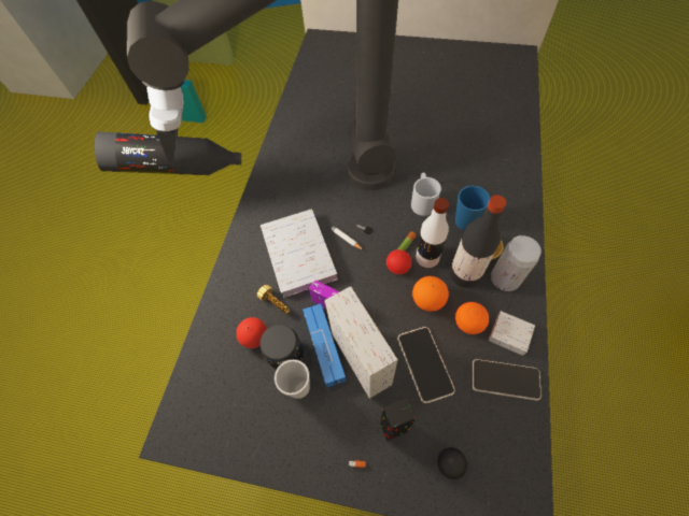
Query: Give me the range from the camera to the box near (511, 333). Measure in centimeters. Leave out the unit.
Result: 93.3
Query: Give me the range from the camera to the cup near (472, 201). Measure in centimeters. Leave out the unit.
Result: 108.4
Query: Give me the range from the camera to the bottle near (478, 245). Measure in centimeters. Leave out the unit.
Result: 86.0
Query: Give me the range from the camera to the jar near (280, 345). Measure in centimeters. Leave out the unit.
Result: 87.6
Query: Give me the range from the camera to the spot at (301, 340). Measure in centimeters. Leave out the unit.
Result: 98.0
